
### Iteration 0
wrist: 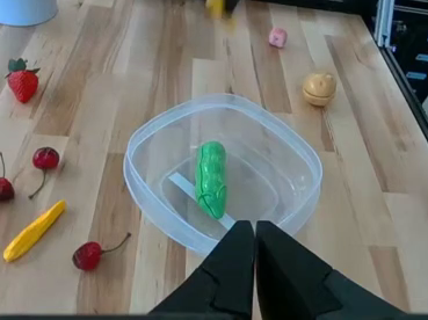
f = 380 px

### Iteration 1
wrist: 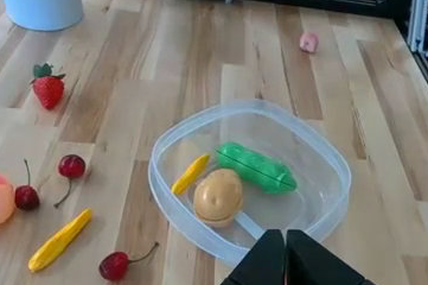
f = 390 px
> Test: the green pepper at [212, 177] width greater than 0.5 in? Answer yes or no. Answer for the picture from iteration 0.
yes
